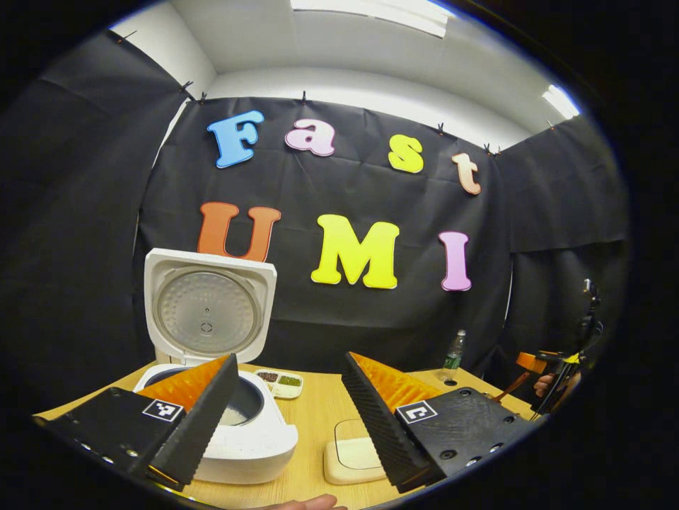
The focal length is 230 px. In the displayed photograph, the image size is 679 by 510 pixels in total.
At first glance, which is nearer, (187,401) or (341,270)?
(187,401)

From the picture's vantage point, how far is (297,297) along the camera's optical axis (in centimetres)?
76.0

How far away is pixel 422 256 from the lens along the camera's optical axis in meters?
0.866

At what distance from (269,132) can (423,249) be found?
832mm

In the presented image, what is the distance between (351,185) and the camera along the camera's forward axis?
0.843 metres

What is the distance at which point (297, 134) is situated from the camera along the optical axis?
0.808 meters

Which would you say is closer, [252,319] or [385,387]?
[385,387]

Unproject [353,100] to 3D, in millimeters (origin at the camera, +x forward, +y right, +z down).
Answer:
(917, 118, -907)

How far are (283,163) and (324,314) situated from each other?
26.13 inches

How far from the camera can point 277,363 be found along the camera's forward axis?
71.7 centimetres

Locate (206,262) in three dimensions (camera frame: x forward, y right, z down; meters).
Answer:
(0.299, -0.200, 0.012)

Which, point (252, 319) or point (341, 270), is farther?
point (341, 270)

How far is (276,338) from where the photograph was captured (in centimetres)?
72.5

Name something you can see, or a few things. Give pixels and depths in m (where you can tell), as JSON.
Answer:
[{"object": "small white divided dish", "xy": [281, 384], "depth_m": 0.516}, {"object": "pale wooden table", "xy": [315, 414], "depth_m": 0.403}, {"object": "cream rectangular block", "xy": [351, 458]}]

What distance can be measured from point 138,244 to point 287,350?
0.727 metres

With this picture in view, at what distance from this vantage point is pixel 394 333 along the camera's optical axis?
2.651 feet

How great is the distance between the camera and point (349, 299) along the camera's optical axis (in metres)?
0.800

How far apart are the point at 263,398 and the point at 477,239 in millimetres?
1019
